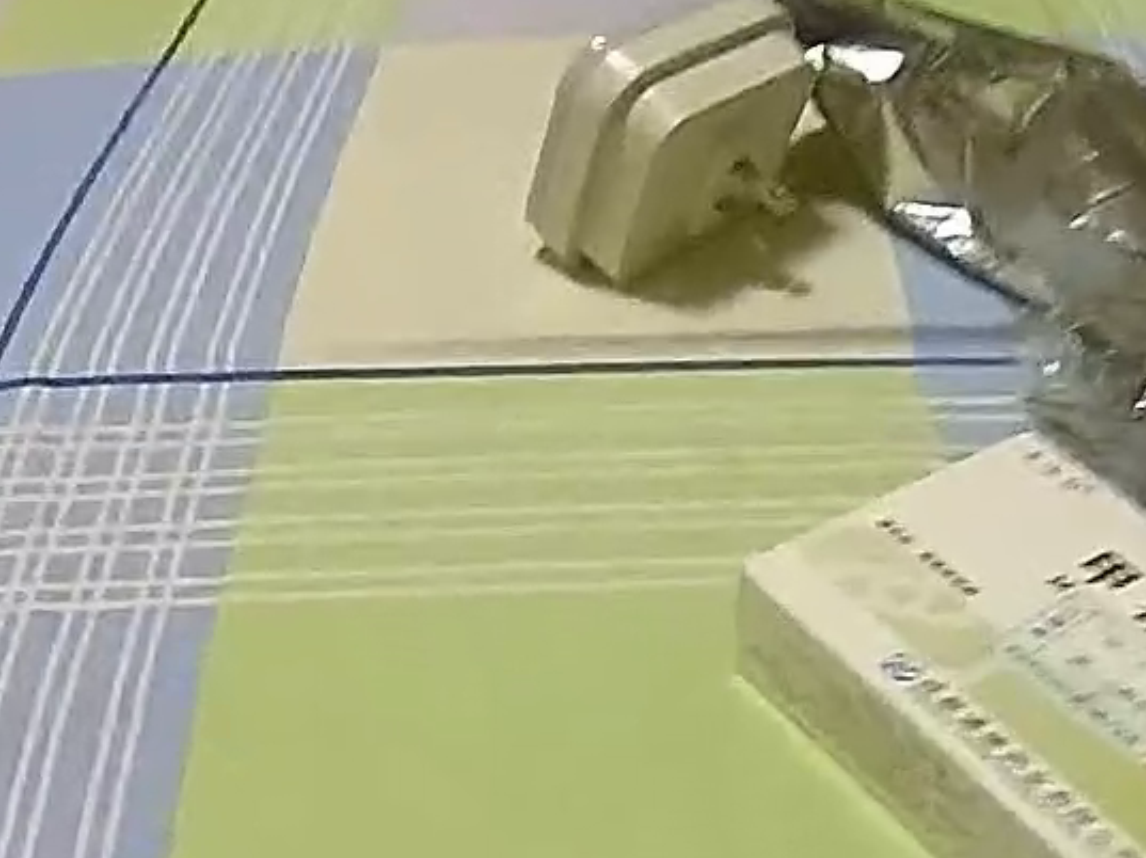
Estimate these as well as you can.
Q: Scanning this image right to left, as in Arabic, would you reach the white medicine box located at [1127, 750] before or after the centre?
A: Before
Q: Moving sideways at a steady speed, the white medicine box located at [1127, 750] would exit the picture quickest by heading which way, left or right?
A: Right
